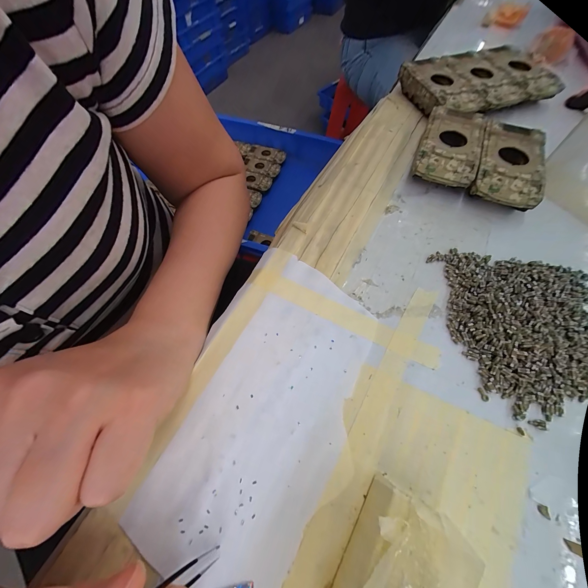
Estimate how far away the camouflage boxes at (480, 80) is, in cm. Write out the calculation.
Edges: (403, 94), (550, 69)
Actual size ≈ 16.8 cm
Size in pixels = √((550 − 403)² + (94 − 69)²) = 149 px
Focal length ≈ 260 px
Depth = focal length × actual size ÷ size in pixels = 260 × 16.8 ÷ 149 = 29.3 cm
